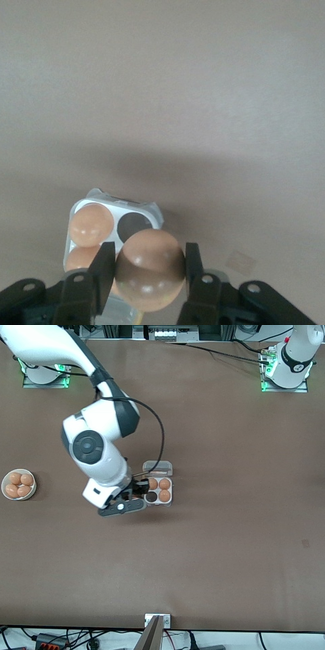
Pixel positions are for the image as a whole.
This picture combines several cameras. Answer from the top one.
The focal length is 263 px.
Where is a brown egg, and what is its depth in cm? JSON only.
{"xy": [151, 269], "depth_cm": 14.3}
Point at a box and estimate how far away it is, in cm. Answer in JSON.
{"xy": [113, 201], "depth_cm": 29.4}
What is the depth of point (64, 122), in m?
0.319
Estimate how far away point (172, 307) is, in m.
0.320
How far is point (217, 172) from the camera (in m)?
0.296
